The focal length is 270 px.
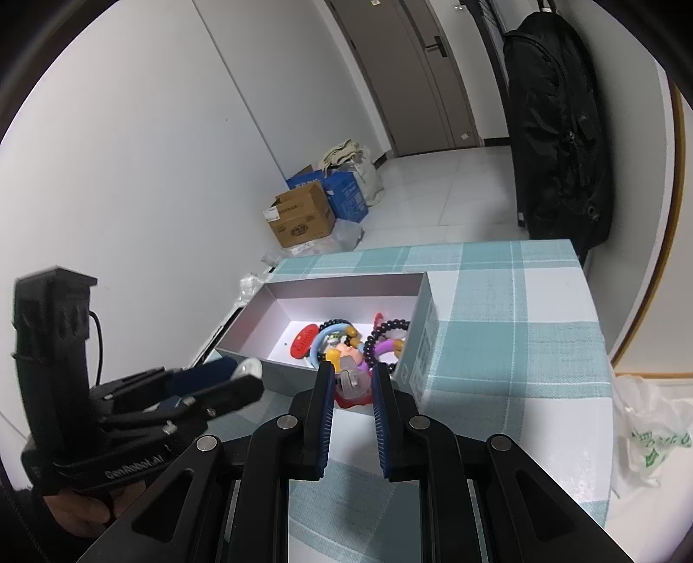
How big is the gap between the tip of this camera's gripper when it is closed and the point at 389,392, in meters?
0.036

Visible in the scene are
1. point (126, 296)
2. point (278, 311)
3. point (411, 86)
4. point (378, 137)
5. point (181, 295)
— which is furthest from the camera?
point (378, 137)

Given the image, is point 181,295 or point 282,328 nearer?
point 282,328

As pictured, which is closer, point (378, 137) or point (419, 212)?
point (419, 212)

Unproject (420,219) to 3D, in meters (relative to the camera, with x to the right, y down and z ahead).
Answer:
(0.329, -0.405, 1.254)

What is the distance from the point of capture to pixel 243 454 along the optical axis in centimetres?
6.6

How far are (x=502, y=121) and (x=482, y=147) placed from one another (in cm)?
32.6

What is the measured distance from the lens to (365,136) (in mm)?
2009

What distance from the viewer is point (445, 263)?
29.4cm

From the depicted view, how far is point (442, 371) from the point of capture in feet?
0.648

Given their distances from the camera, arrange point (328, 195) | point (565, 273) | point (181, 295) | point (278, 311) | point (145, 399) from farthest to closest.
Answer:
1. point (328, 195)
2. point (181, 295)
3. point (278, 311)
4. point (565, 273)
5. point (145, 399)

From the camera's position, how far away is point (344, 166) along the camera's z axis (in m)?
1.358

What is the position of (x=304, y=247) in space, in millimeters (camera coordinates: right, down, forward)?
(-226, -240, 1176)

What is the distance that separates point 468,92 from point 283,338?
93.42 inches

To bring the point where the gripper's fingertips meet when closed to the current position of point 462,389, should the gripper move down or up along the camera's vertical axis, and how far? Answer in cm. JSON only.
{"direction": "down", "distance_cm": 2.9}

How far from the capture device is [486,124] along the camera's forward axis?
1.684 m

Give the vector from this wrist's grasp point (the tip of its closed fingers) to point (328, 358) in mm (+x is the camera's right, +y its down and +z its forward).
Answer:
(-23, 12, 89)

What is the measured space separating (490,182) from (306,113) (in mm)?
1218

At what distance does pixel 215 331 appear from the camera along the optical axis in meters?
1.037

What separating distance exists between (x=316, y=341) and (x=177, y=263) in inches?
36.04

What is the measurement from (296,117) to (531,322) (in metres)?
1.673

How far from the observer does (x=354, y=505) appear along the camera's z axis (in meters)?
0.142

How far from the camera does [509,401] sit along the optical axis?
15.6cm

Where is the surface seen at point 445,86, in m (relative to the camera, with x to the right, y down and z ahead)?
(0.759, -1.776, 1.586)

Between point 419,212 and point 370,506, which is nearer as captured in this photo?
point 370,506

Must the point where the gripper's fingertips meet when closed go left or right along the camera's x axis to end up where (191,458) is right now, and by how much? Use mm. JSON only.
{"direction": "left", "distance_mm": 47}

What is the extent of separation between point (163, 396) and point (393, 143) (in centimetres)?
264.2
